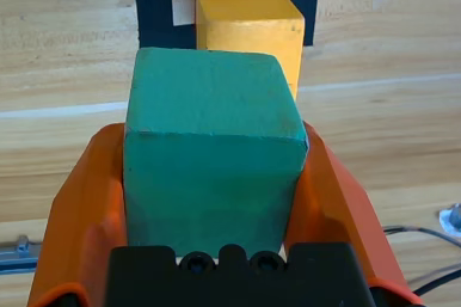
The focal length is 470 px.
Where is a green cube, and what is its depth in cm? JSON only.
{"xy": [210, 149], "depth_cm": 10.5}
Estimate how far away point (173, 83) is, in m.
0.118
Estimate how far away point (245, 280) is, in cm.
7.2
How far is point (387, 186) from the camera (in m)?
0.339
